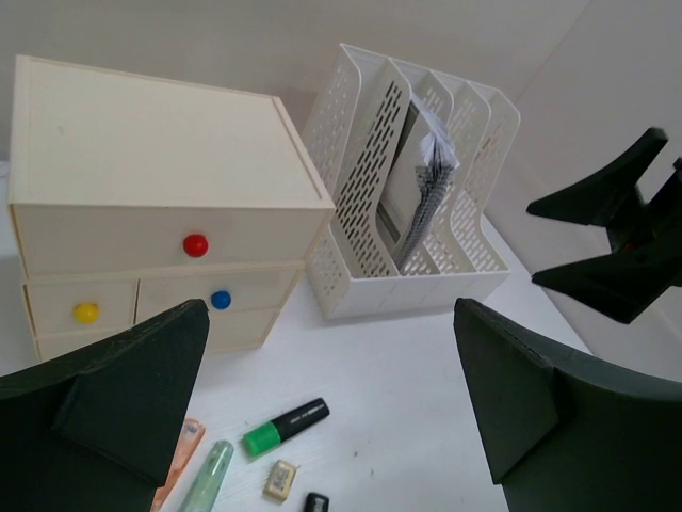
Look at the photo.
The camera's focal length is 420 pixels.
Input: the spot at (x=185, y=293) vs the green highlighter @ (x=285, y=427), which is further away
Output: the green highlighter @ (x=285, y=427)
